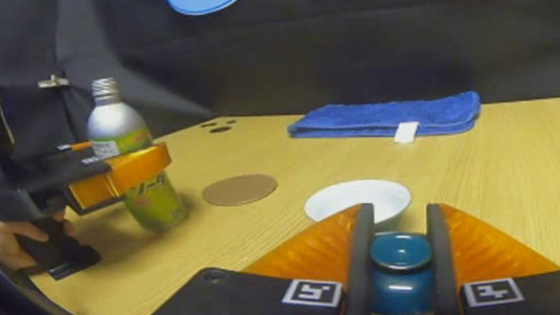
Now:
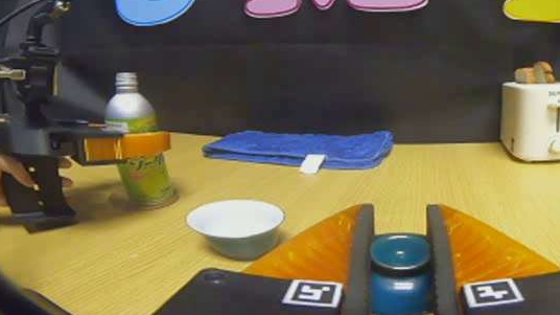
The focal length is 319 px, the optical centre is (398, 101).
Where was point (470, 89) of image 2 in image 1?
[553, 42]
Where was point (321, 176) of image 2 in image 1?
[418, 144]
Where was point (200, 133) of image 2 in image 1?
[283, 113]
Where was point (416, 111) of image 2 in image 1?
[502, 68]
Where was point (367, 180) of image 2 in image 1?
[467, 144]
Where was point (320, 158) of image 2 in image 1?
[413, 125]
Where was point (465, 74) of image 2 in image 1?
[546, 28]
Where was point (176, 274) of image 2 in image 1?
hidden
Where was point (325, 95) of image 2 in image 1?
[407, 61]
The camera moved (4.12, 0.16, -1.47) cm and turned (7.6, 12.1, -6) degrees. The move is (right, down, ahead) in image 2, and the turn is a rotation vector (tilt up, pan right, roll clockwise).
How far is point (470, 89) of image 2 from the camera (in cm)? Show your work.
Match in image 1: (553, 42)
Lens distortion: too large to triangulate
Depth by eye ~ 65.7 cm
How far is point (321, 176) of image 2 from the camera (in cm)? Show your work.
Match in image 1: (418, 144)
Lens distortion: too large to triangulate
Depth by eye ~ 47.4 cm
